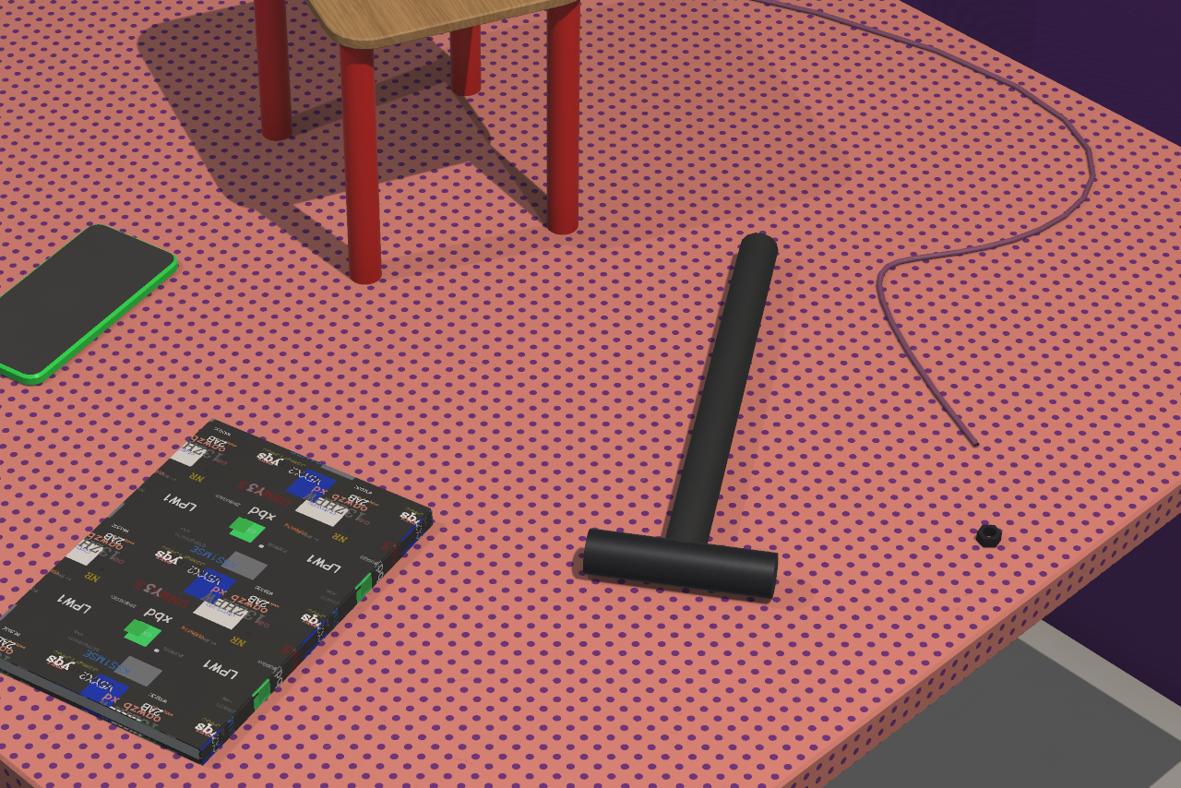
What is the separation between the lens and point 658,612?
2046mm

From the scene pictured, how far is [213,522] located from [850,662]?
38.1 cm

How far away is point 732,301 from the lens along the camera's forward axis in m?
2.231

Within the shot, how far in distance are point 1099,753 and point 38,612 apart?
4.071 feet

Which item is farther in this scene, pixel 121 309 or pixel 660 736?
pixel 121 309

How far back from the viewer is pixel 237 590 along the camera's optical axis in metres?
2.039

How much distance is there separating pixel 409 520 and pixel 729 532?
7.43 inches

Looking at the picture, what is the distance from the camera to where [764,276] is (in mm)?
2254

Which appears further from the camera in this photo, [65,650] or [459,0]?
[459,0]

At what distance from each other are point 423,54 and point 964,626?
66.2 centimetres

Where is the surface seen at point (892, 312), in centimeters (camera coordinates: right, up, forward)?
(19.2, 5.2, 226.2)

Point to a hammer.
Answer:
(705, 462)

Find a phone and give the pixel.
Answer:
(76, 299)

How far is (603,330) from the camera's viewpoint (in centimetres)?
224.5

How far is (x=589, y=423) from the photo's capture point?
217.5 centimetres

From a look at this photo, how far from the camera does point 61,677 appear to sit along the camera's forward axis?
1.983m

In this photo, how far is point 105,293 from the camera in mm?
2256

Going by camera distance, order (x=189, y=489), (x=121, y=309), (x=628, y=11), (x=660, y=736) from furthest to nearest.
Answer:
(x=628, y=11), (x=121, y=309), (x=189, y=489), (x=660, y=736)

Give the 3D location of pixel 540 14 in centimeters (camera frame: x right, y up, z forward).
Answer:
(-3.6, 26.8, 251.9)
